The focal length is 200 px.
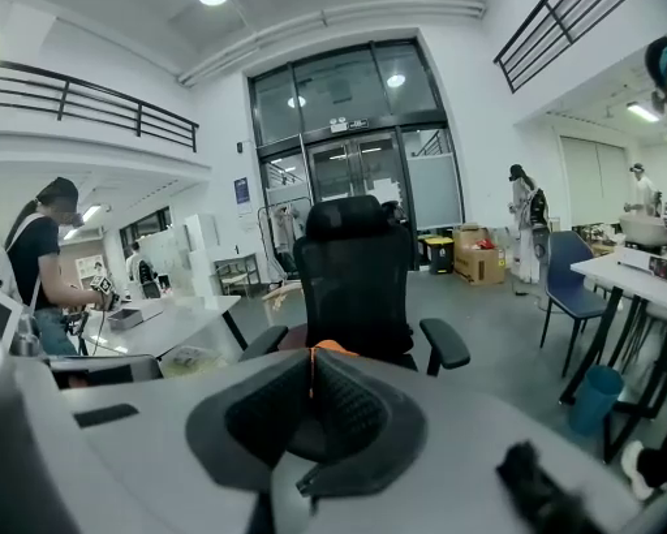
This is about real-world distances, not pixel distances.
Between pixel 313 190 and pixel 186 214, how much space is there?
2847mm

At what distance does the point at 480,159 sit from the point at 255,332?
13.030 ft

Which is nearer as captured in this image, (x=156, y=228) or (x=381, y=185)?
(x=381, y=185)

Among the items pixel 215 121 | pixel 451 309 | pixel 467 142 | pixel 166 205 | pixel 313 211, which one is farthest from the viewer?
pixel 166 205

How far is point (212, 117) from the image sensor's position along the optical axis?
2.882 m

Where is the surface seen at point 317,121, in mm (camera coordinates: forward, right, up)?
(3047, -250, 2647)

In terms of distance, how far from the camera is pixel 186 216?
3.516 metres

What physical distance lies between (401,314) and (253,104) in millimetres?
4546

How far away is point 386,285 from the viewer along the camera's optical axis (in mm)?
813

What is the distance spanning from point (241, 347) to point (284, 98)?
4.257m

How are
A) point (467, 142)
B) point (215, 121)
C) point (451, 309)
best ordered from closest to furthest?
1. point (451, 309)
2. point (467, 142)
3. point (215, 121)

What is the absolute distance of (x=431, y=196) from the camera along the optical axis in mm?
3041

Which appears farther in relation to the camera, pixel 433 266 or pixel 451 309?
pixel 433 266

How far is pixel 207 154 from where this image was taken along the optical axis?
10.168 feet

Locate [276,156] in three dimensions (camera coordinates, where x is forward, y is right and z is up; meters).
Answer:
(3.268, -1.040, 2.073)

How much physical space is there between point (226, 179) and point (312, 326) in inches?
141.31

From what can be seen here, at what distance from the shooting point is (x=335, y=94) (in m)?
2.865

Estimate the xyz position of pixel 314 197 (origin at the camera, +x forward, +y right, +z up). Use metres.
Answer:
(3.317, -0.321, 1.229)

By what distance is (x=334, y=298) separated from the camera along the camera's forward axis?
855 millimetres

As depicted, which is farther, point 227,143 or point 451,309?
point 227,143

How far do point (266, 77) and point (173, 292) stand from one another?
5034 mm

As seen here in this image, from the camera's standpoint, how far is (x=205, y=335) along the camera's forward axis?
2.088m

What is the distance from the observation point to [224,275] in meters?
3.419
